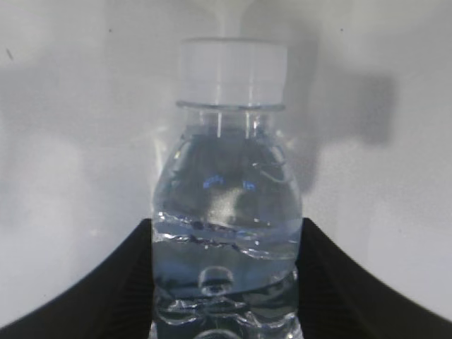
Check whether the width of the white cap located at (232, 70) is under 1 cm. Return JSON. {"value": false}
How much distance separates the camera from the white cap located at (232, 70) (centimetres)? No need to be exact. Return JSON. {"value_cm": 13}
